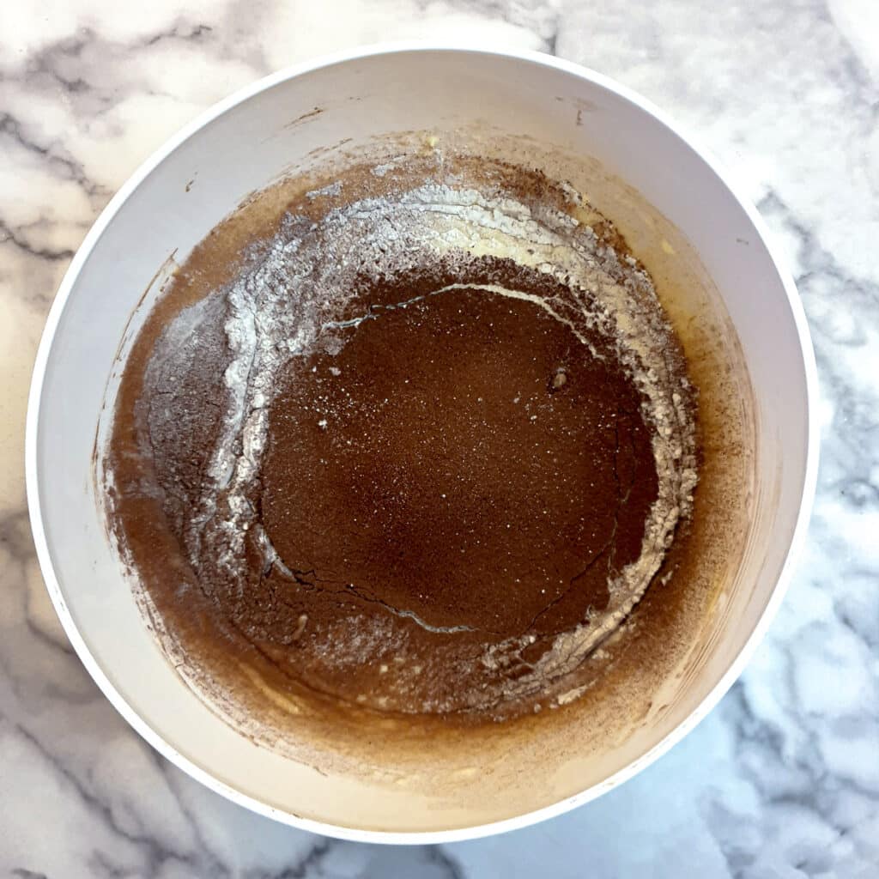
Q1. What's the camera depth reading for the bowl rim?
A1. 270mm

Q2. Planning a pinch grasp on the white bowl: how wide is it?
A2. 251mm

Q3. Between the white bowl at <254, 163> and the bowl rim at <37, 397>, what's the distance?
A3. 103mm

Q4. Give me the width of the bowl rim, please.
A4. 245mm

